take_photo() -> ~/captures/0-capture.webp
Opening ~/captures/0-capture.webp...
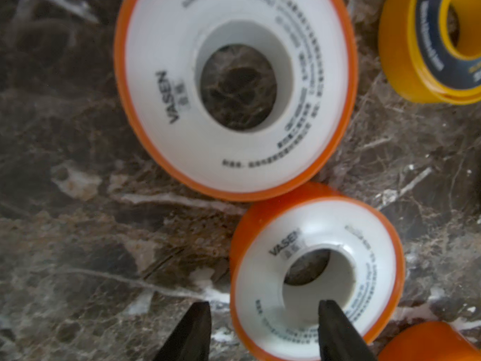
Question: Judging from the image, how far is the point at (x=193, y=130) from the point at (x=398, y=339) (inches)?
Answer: About 6.2 inches, straight-line.

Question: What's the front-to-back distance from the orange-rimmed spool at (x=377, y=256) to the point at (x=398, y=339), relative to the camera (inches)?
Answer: The point at (x=398, y=339) is 1.5 inches farther back.

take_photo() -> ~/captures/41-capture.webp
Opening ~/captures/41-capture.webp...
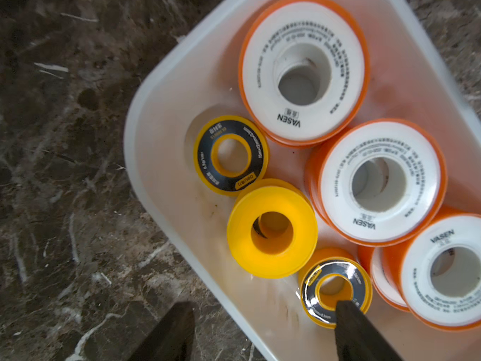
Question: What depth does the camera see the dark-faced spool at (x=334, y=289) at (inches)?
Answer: 7.3 inches from the camera.

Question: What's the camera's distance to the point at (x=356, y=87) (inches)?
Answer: Depth: 5.0 inches.

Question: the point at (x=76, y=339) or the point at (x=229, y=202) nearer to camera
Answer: The point at (x=229, y=202) sits closer.

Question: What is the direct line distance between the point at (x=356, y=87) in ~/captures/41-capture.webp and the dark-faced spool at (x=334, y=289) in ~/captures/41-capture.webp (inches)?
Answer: Best guess: 5.7 inches.

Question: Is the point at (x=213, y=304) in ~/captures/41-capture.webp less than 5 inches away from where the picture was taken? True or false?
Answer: False.

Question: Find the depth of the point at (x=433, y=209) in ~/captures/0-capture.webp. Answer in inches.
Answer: About 4.6 inches.

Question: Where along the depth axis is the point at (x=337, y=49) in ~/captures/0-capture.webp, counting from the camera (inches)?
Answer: It's about 2.9 inches away.

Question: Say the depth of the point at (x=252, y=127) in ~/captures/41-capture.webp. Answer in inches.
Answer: 6.5 inches.

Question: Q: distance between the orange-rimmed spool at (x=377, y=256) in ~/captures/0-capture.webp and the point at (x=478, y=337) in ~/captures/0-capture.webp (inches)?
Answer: ~5.0 inches

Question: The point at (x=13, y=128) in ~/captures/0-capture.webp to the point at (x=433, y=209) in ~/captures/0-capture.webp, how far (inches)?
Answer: Around 7.4 inches.

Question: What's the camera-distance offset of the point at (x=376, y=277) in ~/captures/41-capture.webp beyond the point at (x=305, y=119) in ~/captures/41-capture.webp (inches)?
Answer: Something like 1.3 inches.

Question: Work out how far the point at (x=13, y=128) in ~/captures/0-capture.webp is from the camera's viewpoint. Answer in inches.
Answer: 3.6 inches.

